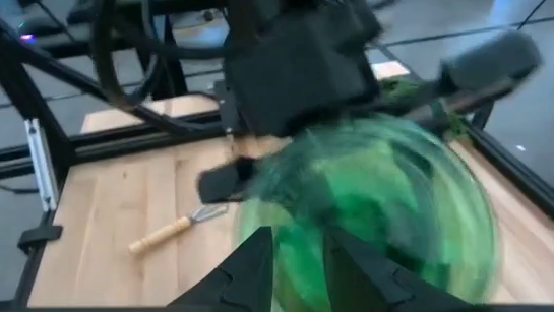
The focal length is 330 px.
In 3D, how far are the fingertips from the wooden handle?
406 mm

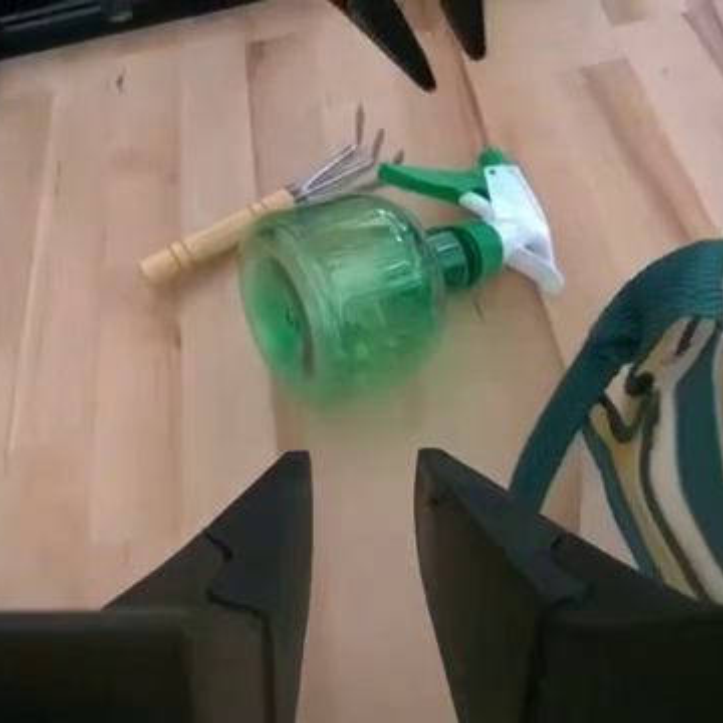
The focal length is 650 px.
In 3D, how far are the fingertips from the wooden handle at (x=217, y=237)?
266 mm

